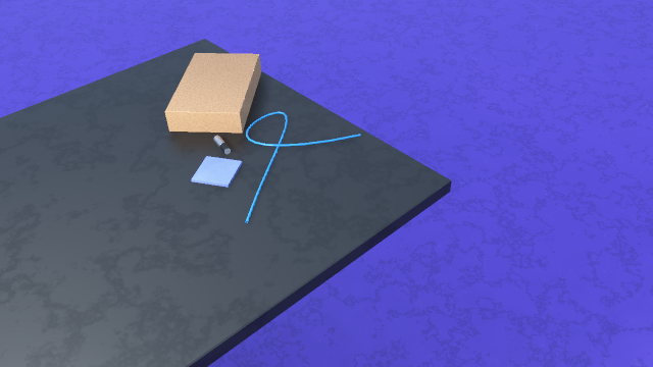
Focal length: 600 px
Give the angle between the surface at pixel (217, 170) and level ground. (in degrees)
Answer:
0 deg
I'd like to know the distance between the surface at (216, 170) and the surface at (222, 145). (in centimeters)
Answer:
6.6 centimetres
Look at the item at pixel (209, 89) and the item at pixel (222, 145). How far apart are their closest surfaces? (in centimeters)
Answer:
2.5 centimetres
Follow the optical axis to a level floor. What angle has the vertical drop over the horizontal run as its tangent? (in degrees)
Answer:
40 deg
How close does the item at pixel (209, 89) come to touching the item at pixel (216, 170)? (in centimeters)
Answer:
8.2 centimetres
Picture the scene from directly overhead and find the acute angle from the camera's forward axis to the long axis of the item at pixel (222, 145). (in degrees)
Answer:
31 deg
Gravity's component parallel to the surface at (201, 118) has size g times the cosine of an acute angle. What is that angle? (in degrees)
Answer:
0 deg
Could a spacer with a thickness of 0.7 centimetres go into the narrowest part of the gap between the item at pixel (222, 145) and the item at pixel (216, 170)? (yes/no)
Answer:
yes
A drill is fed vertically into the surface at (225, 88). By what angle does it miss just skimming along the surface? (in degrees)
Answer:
90 deg
